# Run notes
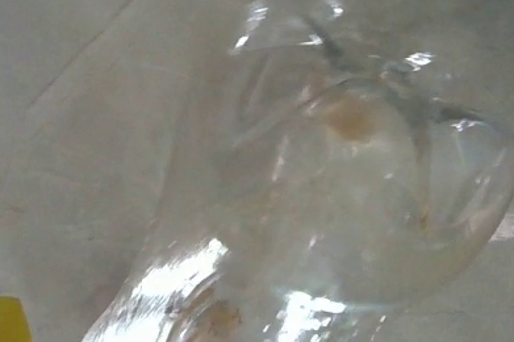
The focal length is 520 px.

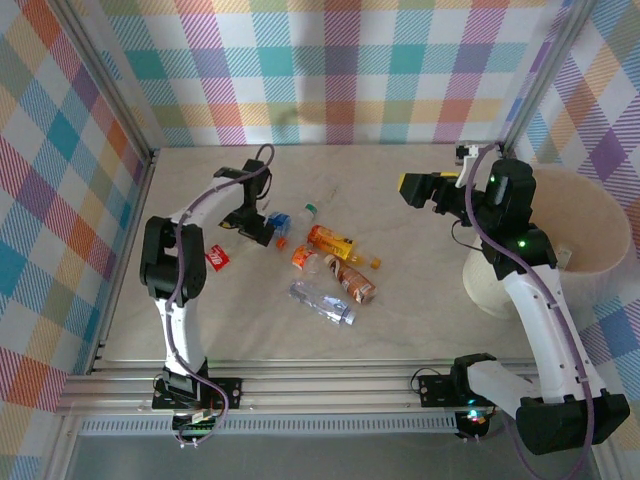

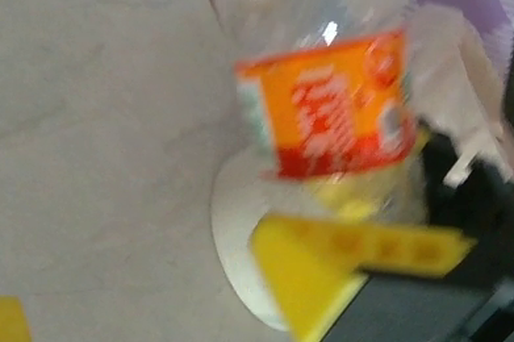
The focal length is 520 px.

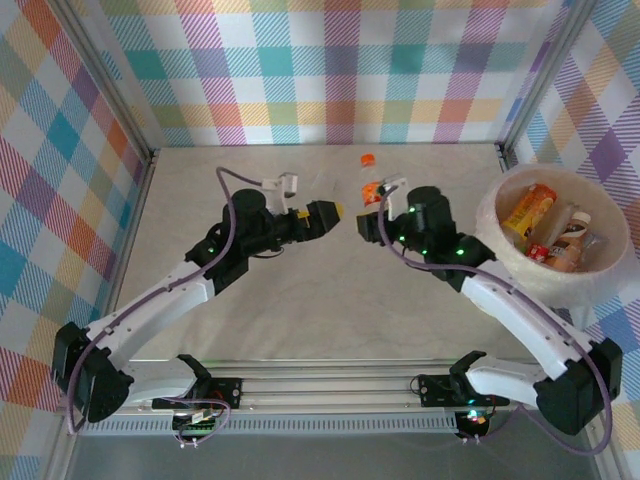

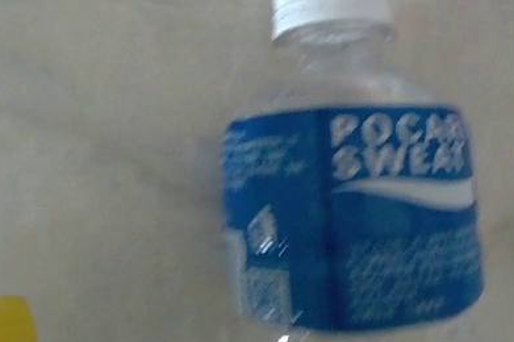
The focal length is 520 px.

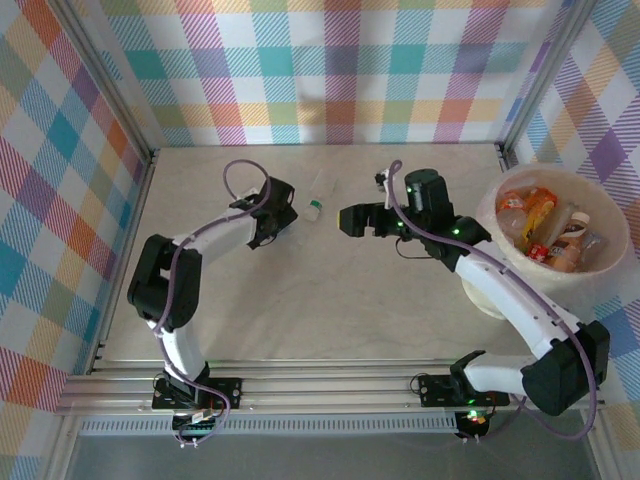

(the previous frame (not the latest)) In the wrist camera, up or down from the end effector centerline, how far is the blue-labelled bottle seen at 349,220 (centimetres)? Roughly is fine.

1 cm up

